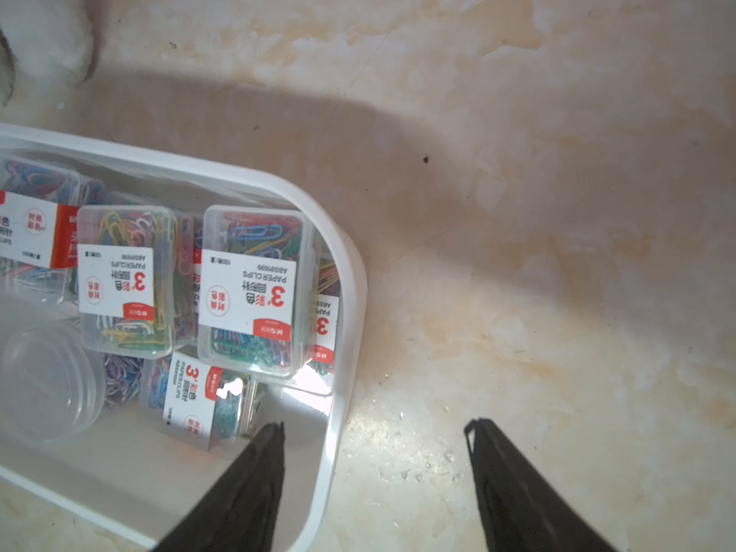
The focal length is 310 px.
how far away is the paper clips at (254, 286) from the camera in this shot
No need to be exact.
~14 centimetres
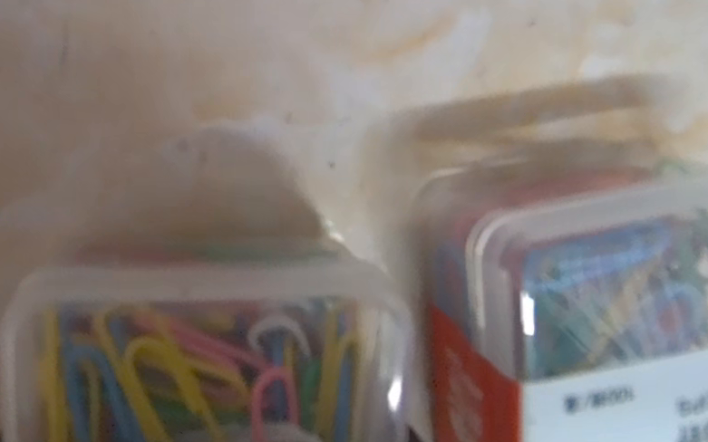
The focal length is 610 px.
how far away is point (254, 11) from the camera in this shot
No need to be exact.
~9 centimetres
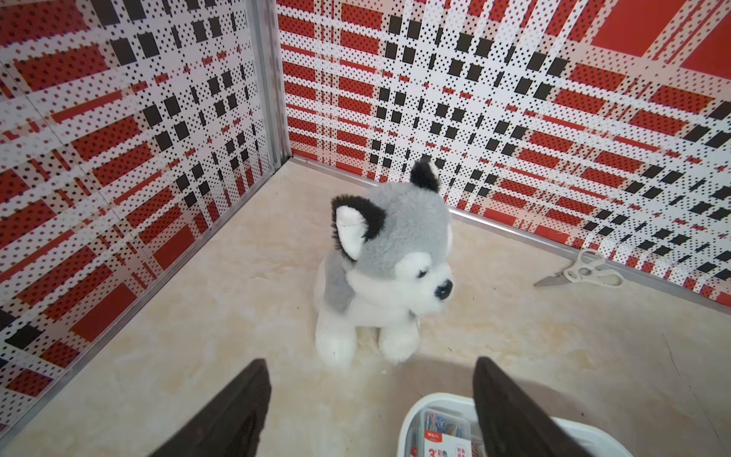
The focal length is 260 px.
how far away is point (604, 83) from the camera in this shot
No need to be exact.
~38 centimetres
